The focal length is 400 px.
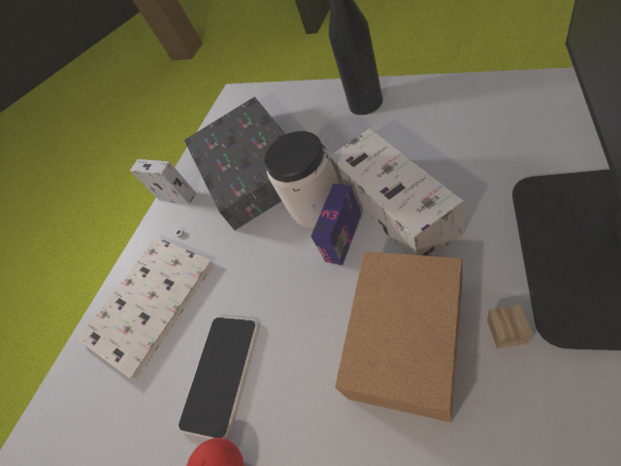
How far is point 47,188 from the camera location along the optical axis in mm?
2034

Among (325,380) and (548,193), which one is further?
(548,193)

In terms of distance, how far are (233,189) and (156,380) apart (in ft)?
0.931

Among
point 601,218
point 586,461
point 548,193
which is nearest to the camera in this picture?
point 586,461

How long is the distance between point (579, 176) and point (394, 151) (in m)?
0.225

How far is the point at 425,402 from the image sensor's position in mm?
361

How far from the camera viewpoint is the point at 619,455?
0.346m

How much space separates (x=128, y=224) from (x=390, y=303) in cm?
153.0

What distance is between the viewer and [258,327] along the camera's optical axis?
0.520 meters

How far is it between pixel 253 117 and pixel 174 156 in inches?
50.81

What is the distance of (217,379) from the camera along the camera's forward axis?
19.33 inches

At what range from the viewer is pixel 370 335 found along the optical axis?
1.345 feet

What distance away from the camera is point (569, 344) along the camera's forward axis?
0.395 meters

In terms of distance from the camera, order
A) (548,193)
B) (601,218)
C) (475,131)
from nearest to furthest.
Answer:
(601,218) < (548,193) < (475,131)

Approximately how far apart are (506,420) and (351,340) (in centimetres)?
16.5

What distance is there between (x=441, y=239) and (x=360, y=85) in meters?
0.295

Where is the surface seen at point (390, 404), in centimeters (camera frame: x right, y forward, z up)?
(7.9, 39.6, -17.0)

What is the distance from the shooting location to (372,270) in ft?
1.475

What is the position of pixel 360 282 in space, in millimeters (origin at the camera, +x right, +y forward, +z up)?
(56, 446, -55)

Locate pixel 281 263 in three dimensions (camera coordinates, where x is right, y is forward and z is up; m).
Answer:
(-0.041, 0.566, -0.043)

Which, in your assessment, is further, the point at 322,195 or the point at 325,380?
the point at 322,195

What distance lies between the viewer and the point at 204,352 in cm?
51.7

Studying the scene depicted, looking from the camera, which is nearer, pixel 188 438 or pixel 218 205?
pixel 188 438
